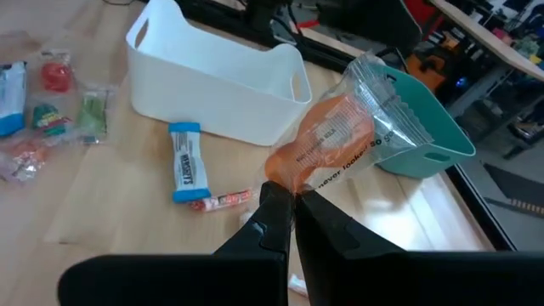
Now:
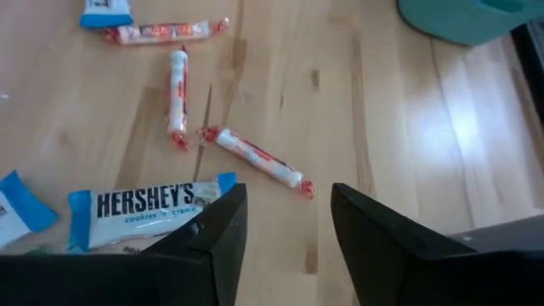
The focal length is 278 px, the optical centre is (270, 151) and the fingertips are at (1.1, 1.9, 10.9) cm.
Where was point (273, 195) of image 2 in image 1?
out of view
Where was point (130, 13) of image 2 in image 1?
[208, 187]
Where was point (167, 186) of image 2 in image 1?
out of view
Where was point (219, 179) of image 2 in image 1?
out of view
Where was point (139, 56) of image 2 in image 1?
[216, 219]
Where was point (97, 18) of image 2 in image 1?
[185, 193]
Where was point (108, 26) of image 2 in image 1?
[195, 199]
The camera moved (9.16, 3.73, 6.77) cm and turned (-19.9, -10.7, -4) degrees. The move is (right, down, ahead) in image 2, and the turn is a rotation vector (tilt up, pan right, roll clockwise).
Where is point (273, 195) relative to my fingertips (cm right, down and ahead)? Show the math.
In image 1: out of view, so can't triangulate
Estimated depth: about 18.8 cm
Right of the camera = (x - centre x) * depth / focal length = (273 - 270) * 18.8 / 278 = 0.2 cm
Down from the camera = (y - centre y) * depth / focal length = (195 - 151) * 18.8 / 278 = 3.0 cm
From the fingertips = (right, down, depth) - fingertips = (0.2, 3.0, 18.8) - (1.1, 1.9, 10.9) = (-0.9, 1.1, 7.9) cm
Between the fingers? no
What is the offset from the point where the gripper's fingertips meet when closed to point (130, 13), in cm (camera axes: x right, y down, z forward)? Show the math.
In image 1: (208, 187)
Lens distortion: small
Without the rotation = (208, 187) rotated by (19.9, 10.7, 4) degrees = (262, 87)
Disparity in x = 262 - 130 = 132 px
Pixels from centre = 262 - 270 = -8 px
Depth = (focal length * move right - pixels from centre * move ahead) / disparity = (278 * 9.16 - (-8) * 6.77) / 132 = (2546.48 - (-54.16)) / 132 = 2600.64 / 132 = 19.7 cm
Right of the camera: about -10.1 cm
Down from the camera: about -9.9 cm
From the fingertips = (right, down, depth) - fingertips = (-10.1, -9.9, 19.7) - (1.1, 1.9, 10.9) = (-11.2, -11.8, 8.8) cm
Between the fingers? no
